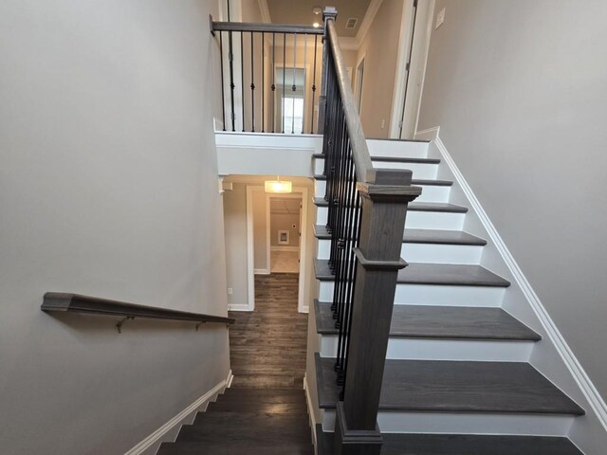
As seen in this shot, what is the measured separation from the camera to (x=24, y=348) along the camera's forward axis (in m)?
0.75

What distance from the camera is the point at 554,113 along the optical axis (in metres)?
1.34

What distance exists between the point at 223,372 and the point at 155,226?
84.5 inches

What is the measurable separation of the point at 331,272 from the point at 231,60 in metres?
2.20

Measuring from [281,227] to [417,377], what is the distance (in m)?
7.03

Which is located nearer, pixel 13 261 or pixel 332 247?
pixel 13 261

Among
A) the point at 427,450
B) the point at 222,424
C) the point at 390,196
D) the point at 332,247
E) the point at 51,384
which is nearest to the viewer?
the point at 390,196

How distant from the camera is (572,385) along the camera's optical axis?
3.71 feet

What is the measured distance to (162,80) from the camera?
4.78 ft

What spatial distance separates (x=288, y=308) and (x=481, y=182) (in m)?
4.05

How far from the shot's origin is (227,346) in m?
3.07

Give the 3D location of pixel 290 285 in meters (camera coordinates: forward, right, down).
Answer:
(5.99, -0.29, 1.31)

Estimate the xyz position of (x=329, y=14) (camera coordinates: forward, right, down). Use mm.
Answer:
(1946, 190, -1551)

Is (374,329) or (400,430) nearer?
(374,329)

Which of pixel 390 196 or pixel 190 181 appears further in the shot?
pixel 190 181

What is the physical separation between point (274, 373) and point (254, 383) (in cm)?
29

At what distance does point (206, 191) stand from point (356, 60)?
19.1 ft

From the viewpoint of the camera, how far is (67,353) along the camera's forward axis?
2.97ft

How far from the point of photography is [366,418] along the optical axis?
34.3 inches

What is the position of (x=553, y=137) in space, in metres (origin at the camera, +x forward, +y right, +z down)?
(1.33, 1.24, -0.45)

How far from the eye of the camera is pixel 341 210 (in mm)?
1268

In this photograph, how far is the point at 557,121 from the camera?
51.8 inches

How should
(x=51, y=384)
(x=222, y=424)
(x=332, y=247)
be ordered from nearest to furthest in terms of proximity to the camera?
(x=51, y=384)
(x=332, y=247)
(x=222, y=424)
